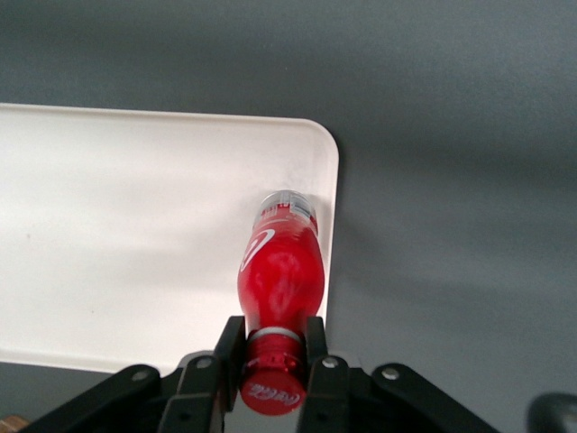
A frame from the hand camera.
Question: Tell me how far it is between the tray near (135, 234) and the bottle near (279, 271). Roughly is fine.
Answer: 22 centimeters

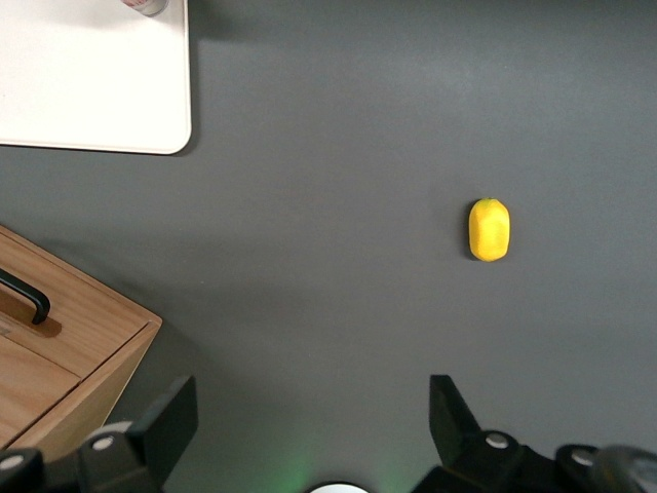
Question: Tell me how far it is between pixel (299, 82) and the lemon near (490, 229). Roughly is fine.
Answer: 30 centimeters

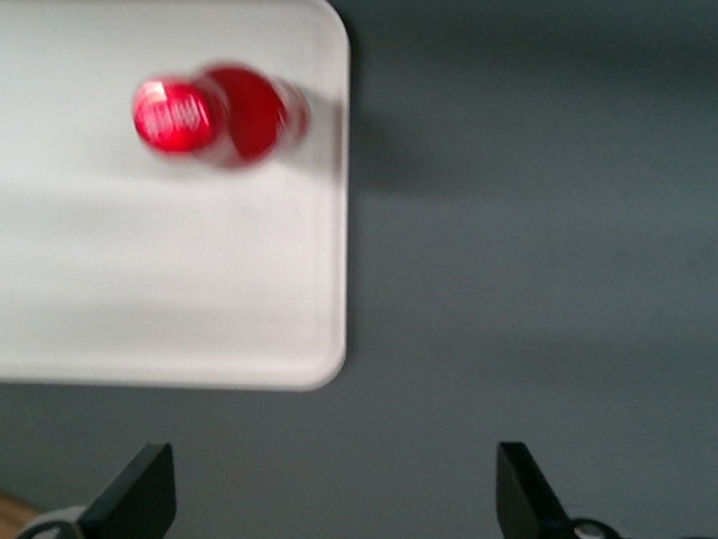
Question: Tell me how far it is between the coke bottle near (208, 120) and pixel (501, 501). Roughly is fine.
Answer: 16 centimeters

